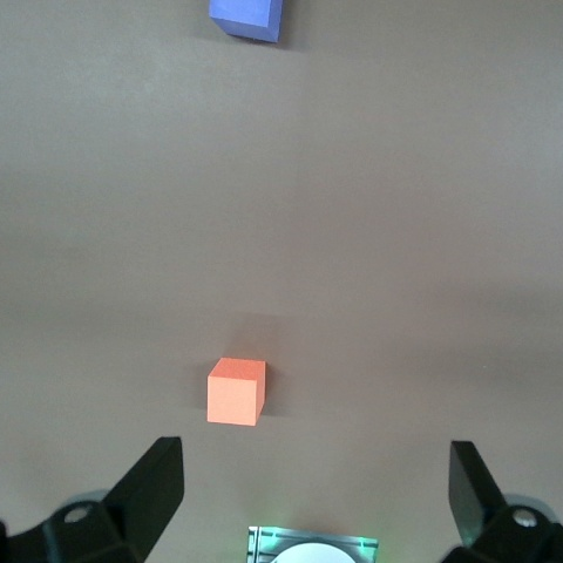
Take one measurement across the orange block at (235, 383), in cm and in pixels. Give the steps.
Physical size ~ 8.2 cm
Opposite edges: (234, 423), (237, 359)
Size in pixels = sqrt((237 - 234)**2 + (423 - 359)**2) = 64 px
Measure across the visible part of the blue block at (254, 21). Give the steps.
Physical size ~ 6.5 cm
Opposite edges: (215, 21), (279, 21)
Size in pixels = 279 - 215 = 64 px
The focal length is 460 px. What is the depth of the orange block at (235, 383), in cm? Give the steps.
Distance = focal length * physical size / size in pixels = 460 * 8.2 / 64 = 58.9 cm
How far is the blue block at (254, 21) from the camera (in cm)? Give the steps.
Distance = focal length * physical size / size in pixels = 460 * 6.5 / 64 = 46.7 cm
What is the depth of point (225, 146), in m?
0.538
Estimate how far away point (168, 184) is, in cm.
55.0
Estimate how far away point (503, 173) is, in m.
0.544
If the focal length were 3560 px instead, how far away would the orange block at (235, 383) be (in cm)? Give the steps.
Distance = focal length * physical size / size in pixels = 3560 * 8.2 / 64 = 456.1 cm
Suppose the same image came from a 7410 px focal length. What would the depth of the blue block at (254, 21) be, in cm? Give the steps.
Distance = focal length * physical size / size in pixels = 7410 * 6.5 / 64 = 752.6 cm
